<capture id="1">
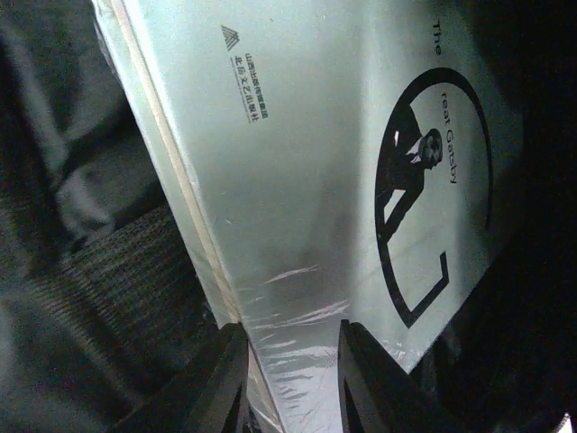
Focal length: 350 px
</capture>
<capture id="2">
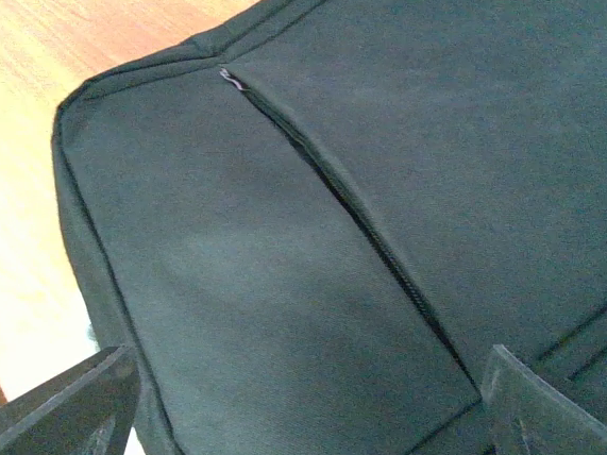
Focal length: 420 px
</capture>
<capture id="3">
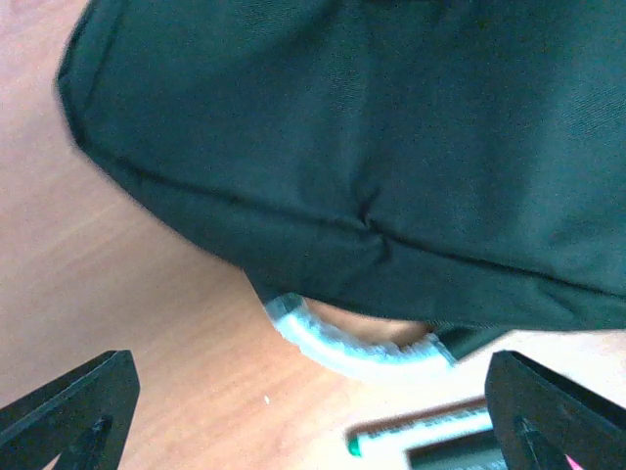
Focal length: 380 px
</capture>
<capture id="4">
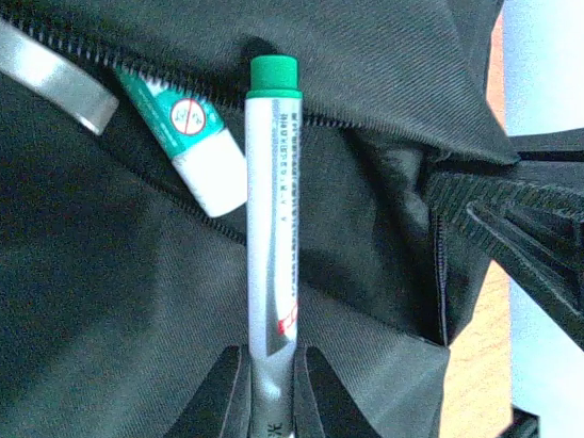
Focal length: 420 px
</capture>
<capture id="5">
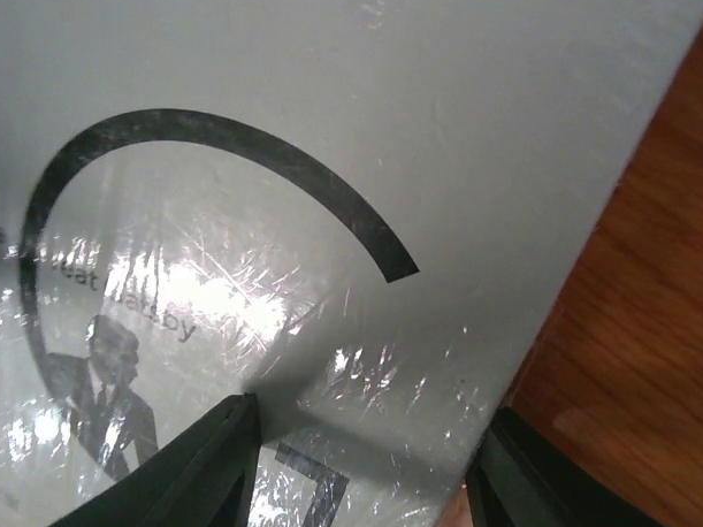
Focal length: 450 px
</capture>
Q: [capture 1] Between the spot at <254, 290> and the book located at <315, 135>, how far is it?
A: 0.051 m
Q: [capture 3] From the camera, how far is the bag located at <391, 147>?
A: 0.165 m
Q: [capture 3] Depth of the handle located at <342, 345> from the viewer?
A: 0.224 m
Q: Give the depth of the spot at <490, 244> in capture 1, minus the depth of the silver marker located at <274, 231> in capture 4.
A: 0.130 m
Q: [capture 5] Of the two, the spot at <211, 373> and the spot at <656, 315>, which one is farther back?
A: the spot at <211, 373>
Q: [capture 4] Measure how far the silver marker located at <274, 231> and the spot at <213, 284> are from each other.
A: 0.059 m
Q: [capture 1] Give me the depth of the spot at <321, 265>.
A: 0.119 m
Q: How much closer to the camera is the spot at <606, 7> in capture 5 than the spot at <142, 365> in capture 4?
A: 0.052 m
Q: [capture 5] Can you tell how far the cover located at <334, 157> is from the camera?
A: 0.082 m
